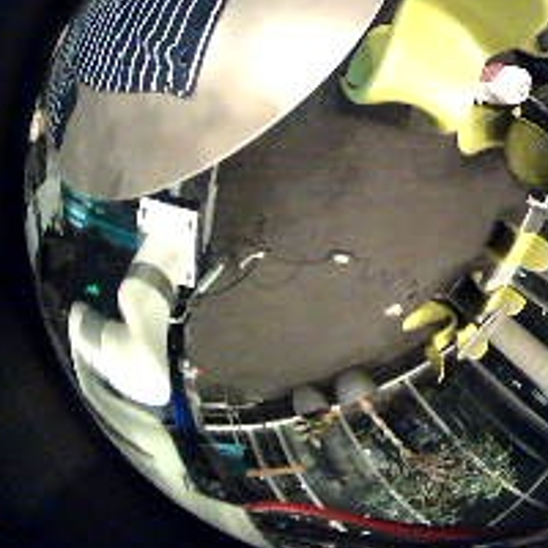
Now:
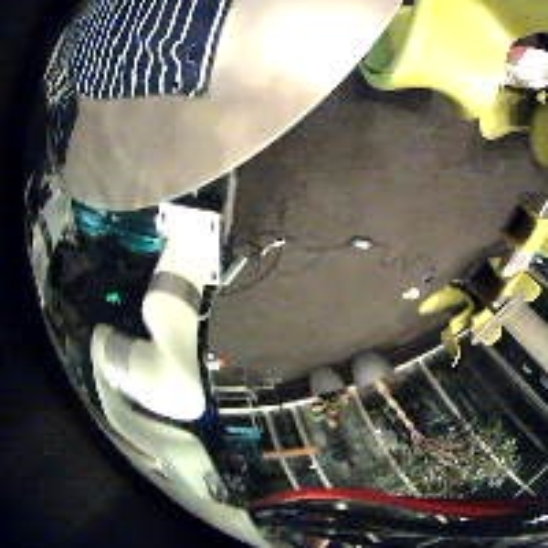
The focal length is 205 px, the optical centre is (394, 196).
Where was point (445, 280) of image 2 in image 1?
[427, 296]
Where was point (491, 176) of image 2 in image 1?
[470, 191]
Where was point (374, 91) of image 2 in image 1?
[352, 106]
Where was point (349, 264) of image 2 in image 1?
[328, 278]
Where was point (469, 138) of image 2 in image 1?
[447, 155]
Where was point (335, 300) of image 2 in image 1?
[315, 316]
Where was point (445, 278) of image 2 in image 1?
[427, 293]
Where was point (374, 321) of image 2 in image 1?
[355, 339]
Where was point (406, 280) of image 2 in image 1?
[388, 296]
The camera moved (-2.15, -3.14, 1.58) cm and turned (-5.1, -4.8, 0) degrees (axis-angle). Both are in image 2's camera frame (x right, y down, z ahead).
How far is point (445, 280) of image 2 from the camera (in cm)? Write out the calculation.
In image 1: (427, 296)
Lens distortion: too large to triangulate
Depth by eye: about 228.7 cm
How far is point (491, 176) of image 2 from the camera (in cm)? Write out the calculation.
In image 1: (470, 191)
Lens distortion: too large to triangulate
Depth by eye: about 179.9 cm
